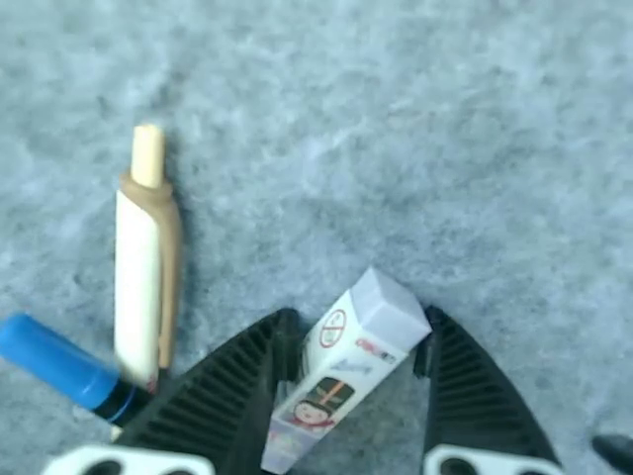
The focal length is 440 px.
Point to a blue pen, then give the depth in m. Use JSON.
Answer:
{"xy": [55, 361], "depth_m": 0.095}

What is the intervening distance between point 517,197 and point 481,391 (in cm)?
4.5

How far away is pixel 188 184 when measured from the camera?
9.9 centimetres

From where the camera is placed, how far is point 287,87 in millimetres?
91

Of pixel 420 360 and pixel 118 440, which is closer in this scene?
pixel 118 440

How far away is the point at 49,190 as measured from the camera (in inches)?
3.83

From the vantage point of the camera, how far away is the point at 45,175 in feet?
0.314

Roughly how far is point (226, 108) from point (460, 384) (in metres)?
0.075

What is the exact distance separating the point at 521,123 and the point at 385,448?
10.4 cm

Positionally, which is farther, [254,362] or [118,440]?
[254,362]

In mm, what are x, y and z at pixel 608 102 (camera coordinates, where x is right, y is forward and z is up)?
(61, 97, 29)

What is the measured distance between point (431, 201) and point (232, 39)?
55mm

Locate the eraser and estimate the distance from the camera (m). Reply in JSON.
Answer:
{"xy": [340, 376], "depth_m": 0.102}

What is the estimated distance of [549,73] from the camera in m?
0.093

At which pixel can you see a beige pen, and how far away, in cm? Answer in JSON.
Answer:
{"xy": [144, 266], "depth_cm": 9.7}

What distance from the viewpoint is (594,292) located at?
11.9cm

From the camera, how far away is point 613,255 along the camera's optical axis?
0.115m

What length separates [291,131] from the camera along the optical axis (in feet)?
0.312

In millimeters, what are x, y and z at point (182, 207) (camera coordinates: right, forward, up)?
(-33, 101, 7)
